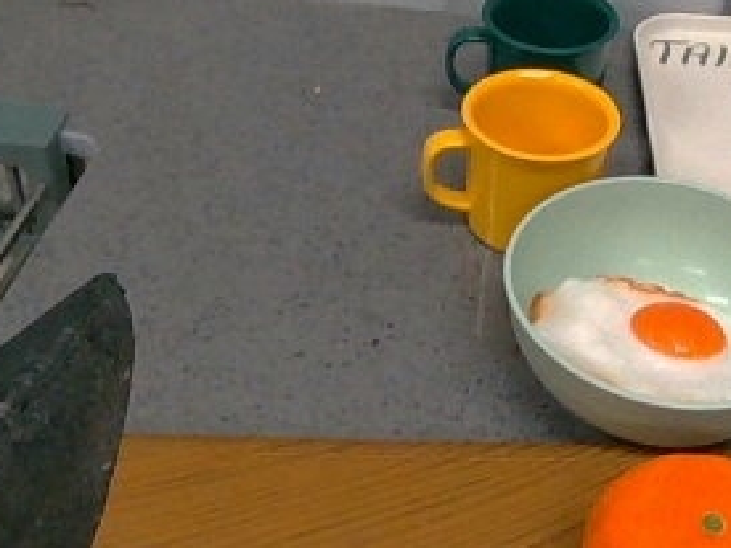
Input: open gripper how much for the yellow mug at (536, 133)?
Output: 3.5 inches
